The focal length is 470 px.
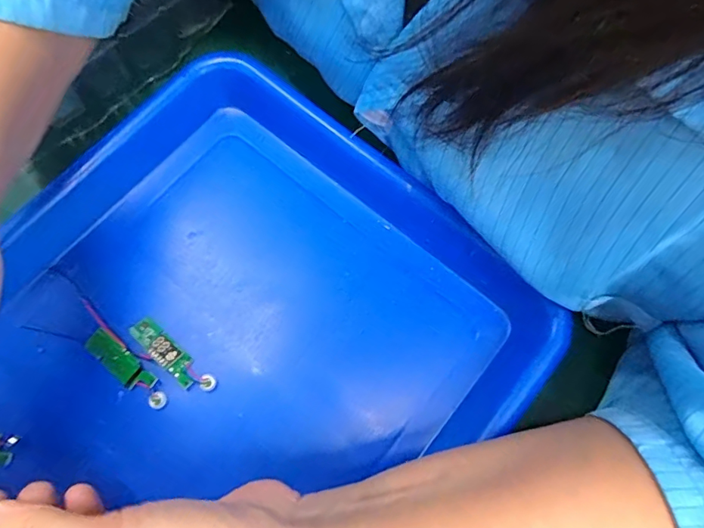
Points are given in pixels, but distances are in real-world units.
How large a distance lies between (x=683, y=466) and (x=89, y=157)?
0.29 metres

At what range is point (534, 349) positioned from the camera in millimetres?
224

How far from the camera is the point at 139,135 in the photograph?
0.25 metres

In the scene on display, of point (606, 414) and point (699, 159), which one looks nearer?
point (699, 159)

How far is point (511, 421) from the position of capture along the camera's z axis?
210 millimetres

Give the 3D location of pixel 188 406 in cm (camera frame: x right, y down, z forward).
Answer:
(-8.1, 7.1, 22.7)

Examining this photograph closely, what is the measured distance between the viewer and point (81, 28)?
8.29 inches

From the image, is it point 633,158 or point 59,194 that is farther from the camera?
point 59,194

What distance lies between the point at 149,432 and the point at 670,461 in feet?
0.70

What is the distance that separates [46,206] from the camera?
233 millimetres

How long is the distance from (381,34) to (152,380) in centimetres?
19.0

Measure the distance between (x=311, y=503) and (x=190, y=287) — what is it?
0.13 m

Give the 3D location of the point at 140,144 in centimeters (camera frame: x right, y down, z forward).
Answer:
(-11.8, -6.6, 25.4)

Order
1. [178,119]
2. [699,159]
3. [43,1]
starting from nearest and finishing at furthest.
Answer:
1. [699,159]
2. [43,1]
3. [178,119]

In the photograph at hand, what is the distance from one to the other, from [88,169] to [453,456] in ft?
0.74

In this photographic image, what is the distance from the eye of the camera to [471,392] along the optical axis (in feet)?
0.77

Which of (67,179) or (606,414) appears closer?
(606,414)

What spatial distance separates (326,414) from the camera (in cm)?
24.0

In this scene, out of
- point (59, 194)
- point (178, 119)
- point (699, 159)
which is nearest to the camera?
point (699, 159)

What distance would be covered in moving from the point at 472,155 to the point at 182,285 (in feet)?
0.52

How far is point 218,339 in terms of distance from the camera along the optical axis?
239 millimetres

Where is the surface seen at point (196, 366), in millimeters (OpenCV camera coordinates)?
(-79, 52, 233)

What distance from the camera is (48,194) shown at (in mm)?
233
